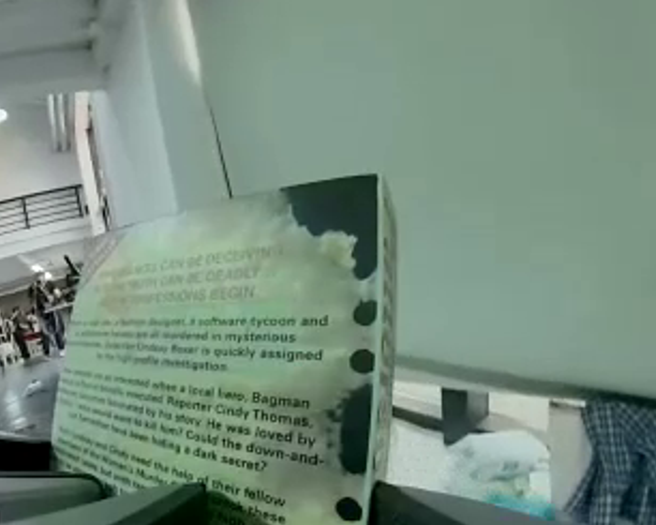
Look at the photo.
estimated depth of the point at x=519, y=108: 20.6 inches
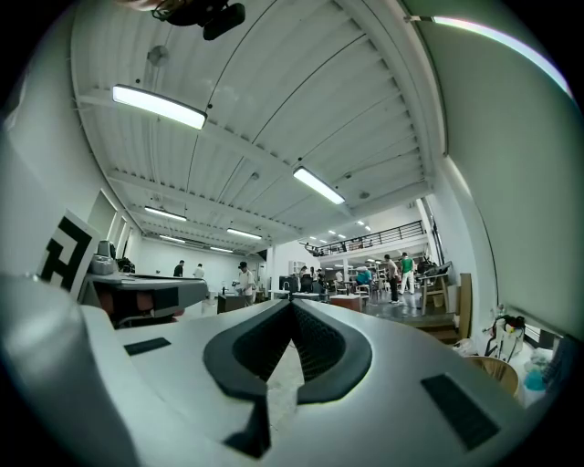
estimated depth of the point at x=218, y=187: 100.2 inches
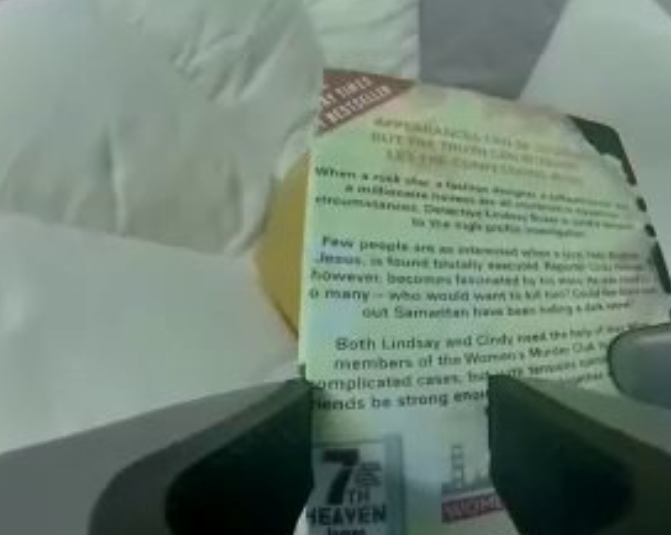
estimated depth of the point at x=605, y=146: 6.1 inches
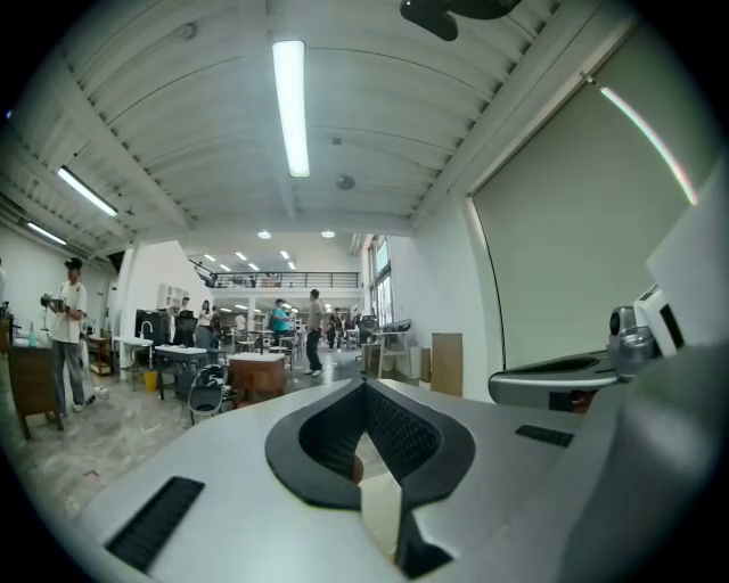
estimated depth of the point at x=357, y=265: 192.1 inches
